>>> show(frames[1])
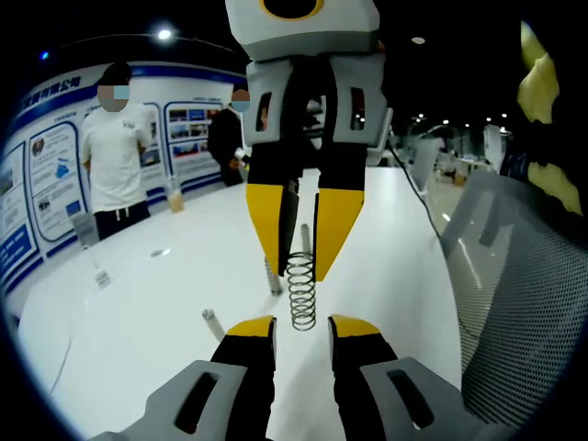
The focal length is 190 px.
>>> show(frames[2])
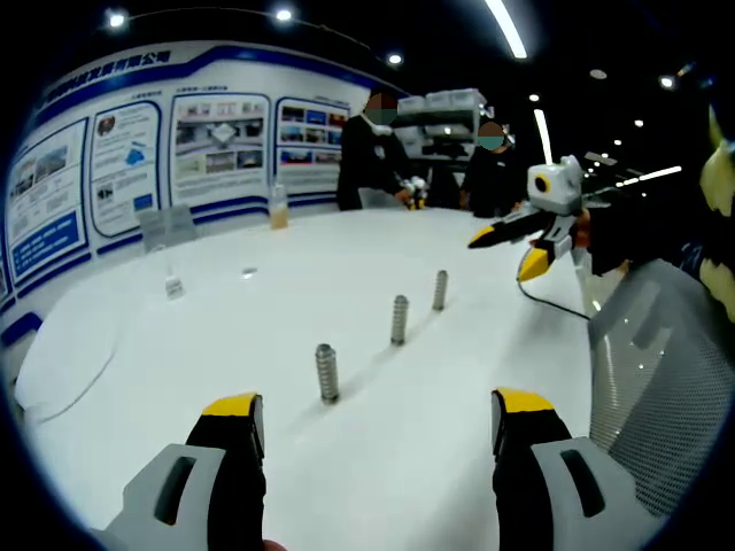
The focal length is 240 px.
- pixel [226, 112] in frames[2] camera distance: 142.3 centimeters.
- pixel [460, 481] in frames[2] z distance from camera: 11.9 centimeters.
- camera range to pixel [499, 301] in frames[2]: 36.7 centimeters.
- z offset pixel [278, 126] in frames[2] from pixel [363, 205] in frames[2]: 29.6 centimeters.
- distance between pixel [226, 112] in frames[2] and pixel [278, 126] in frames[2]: 54.5 centimeters.
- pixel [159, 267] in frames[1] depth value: 33.4 centimeters.
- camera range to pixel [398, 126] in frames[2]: 273.1 centimeters.
